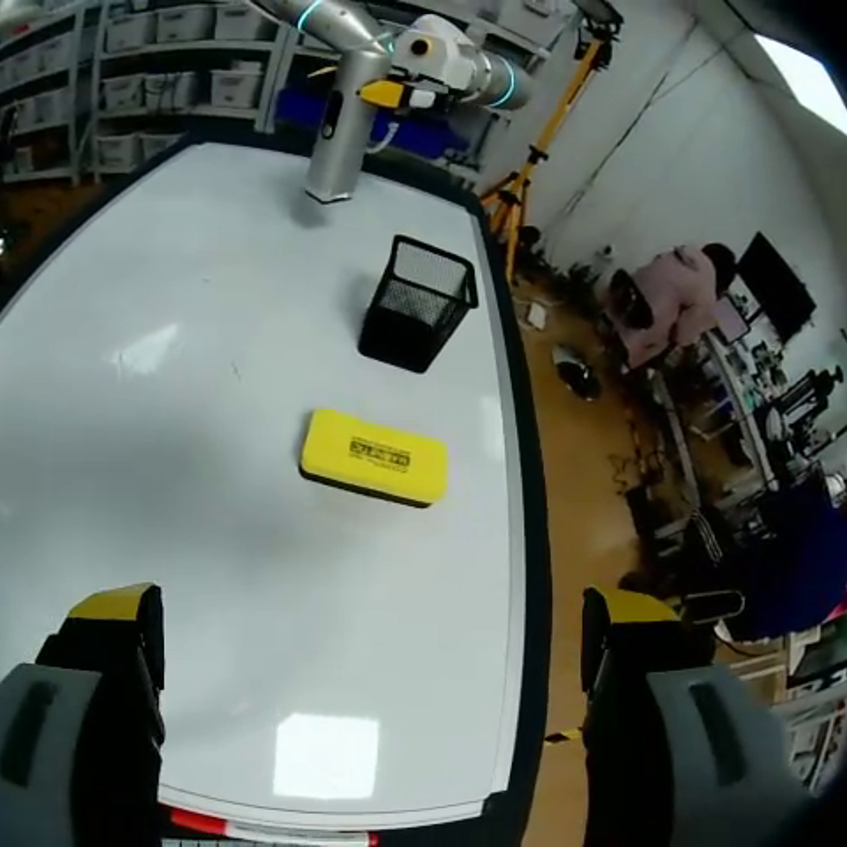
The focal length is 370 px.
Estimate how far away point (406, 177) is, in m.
0.637
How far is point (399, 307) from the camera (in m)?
0.299
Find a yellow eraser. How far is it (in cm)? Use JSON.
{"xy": [353, 454], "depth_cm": 26.7}
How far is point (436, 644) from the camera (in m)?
0.239
